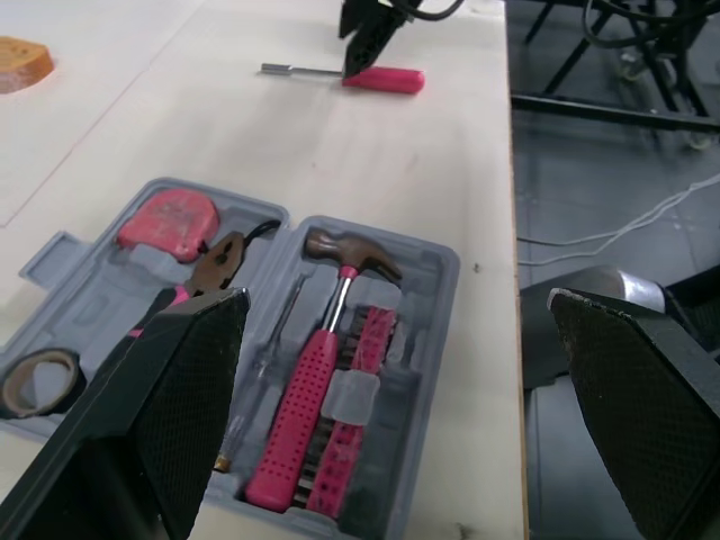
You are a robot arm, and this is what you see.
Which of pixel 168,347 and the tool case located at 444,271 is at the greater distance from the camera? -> The tool case located at 444,271.
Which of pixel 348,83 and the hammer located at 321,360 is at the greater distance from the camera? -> Pixel 348,83.
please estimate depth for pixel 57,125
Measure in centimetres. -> 40.3 cm.
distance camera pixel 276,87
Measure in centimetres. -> 45.5 cm.
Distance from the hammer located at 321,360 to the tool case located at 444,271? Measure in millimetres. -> 109 mm.
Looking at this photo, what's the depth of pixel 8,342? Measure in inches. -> 10.1 in.
